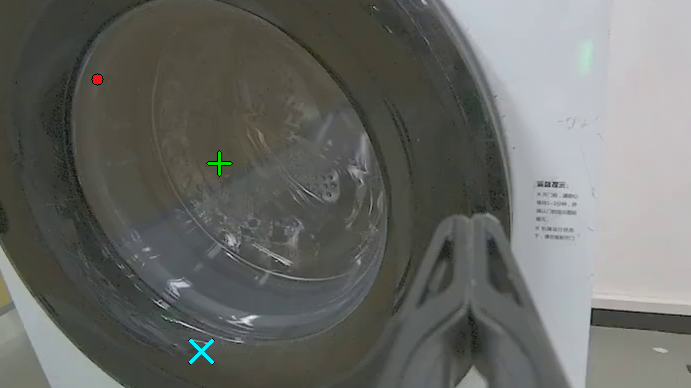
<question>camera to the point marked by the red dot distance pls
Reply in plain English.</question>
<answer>The camera is 47.0 cm from the point marked by the red dot.</answer>
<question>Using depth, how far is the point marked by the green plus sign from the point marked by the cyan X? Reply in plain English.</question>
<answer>It comes to 18.1 cm.</answer>
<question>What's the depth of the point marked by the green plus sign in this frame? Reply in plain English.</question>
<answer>Estimated at 49.7 cm.</answer>
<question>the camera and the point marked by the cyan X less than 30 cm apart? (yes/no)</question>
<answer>no</answer>
